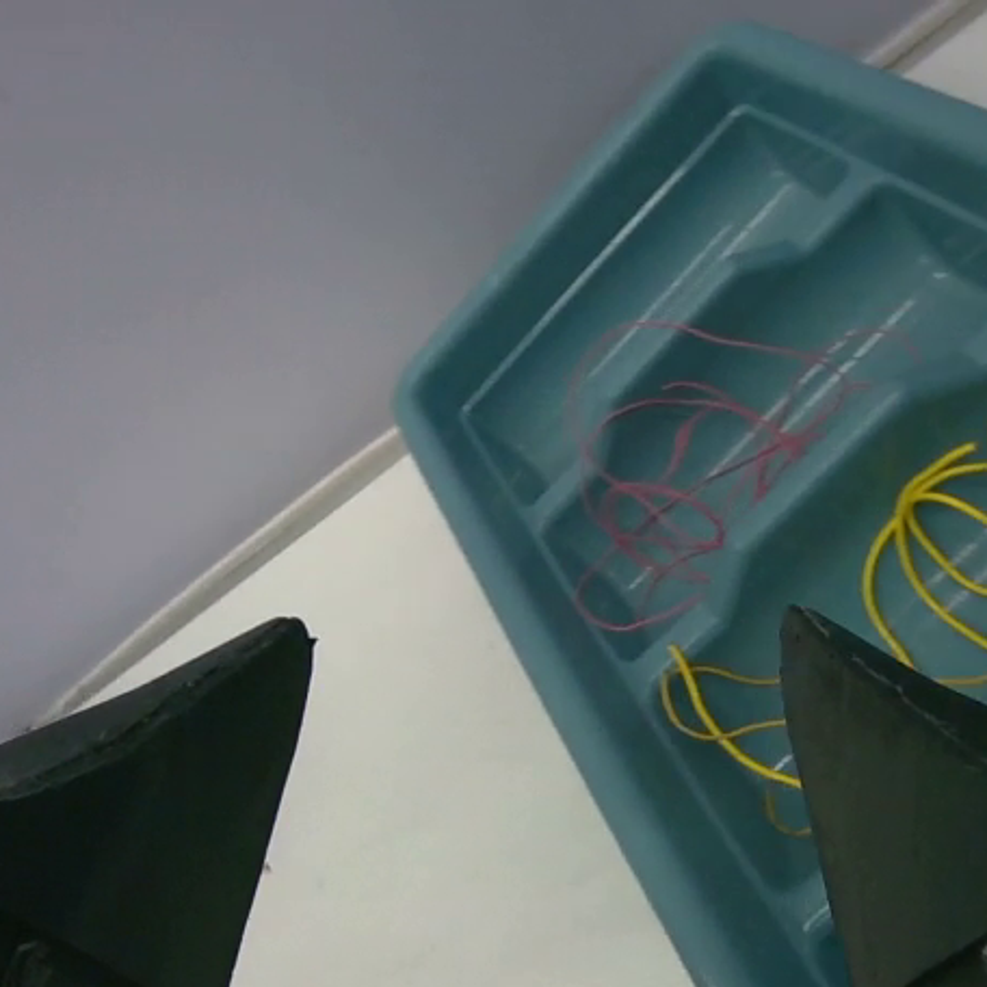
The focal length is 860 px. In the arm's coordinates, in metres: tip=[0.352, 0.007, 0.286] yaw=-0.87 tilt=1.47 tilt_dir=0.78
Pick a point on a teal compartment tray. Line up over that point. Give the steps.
Teal compartment tray: pixel (791, 195)
Going straight down, the gripper lands at: (974, 859)
Gap right in the picture ≈ -0.005 m
Gap up in the picture ≈ 0.371 m
Picture right, in the arm's axes = (cos(yaw), sin(yaw)) = (cos(-0.87), sin(-0.87)) = (0.645, -0.764)
Picture up, in the arm's axes = (-sin(yaw), cos(yaw)) = (0.764, 0.645)
Move = gap right × picture right + gap up × picture up = -0.005 × (0.645, -0.764) + 0.371 × (0.764, 0.645) = (0.280, 0.243) m
New position = tip + move = (0.352, 0.007) + (0.280, 0.243) = (0.632, 0.250) m
Length of the move = √(0.280² + 0.243²) = 0.371 m
Already lined up (within 0.02 m)? 0.371 ≥ 0.02, so no
